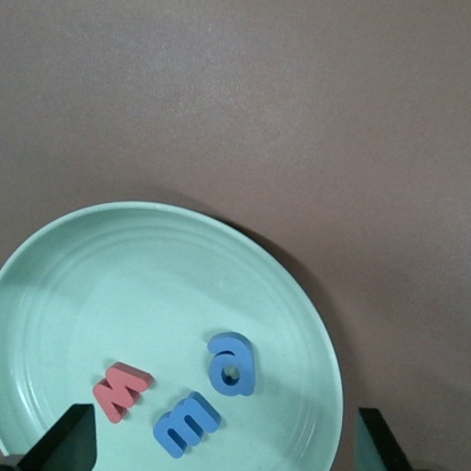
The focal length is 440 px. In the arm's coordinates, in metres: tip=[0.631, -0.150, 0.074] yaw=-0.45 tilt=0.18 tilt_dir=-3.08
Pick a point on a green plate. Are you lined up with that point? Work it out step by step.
Green plate: at (34, 315)
Where the gripper would land: (255, 357)
Gap right in the image ≈ -0.129 m
Gap up in the image ≈ 0.017 m
Image right, in the arm's axes = (cos(yaw), sin(yaw)) = (cos(-0.45), sin(-0.45)) = (0.900, -0.435)
Image up, in the arm's axes = (-sin(yaw), cos(yaw)) = (0.435, 0.900)
Move = gap right × image right + gap up × image up = -0.129 × (0.900, -0.435) + 0.017 × (0.435, 0.900) = (-0.109, 0.071) m
Goal = tip + move = (0.631, -0.150) + (-0.109, 0.071) = (0.522, -0.079) m
Length of the move = √((-0.109)² + 0.071²) = 0.130 m
Lined up (within 0.02 m)? 0.130 ≥ 0.02, so no
